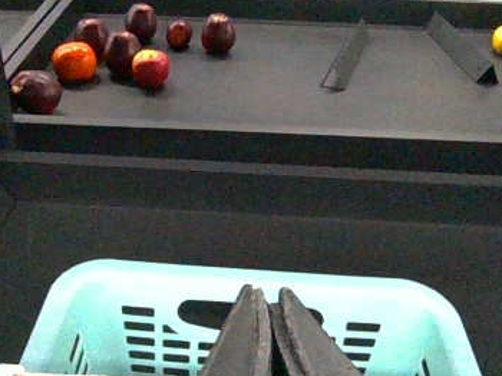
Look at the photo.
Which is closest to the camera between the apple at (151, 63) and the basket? basket
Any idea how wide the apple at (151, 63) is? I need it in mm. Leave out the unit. 73
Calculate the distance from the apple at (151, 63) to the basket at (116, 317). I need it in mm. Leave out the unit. 801
